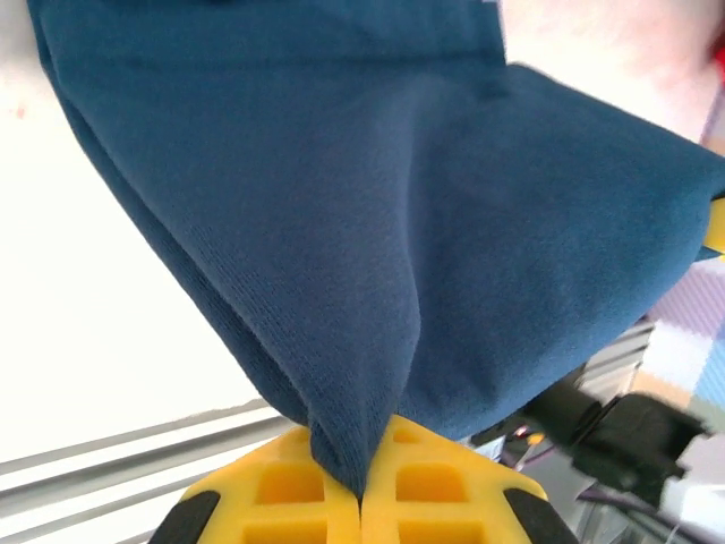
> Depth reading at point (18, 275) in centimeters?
18.0
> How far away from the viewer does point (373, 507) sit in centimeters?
5.9
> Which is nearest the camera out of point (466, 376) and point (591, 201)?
point (466, 376)
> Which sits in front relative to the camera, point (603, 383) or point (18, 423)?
point (18, 423)
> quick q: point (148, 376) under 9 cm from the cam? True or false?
false
